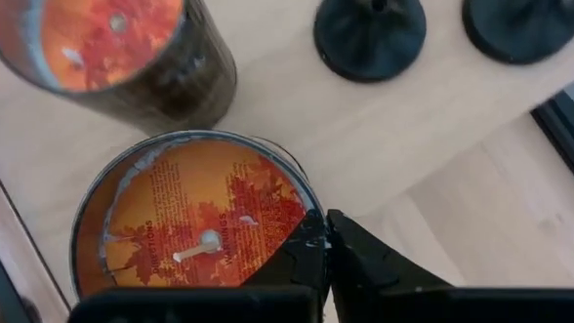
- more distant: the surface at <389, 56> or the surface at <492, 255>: the surface at <492, 255>
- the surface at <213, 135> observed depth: 116 mm
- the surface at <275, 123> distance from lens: 198 mm
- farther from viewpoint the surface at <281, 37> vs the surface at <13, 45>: the surface at <281, 37>
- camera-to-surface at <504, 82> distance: 193 mm
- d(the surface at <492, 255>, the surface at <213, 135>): 333 mm
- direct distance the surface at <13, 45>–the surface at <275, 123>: 125 mm
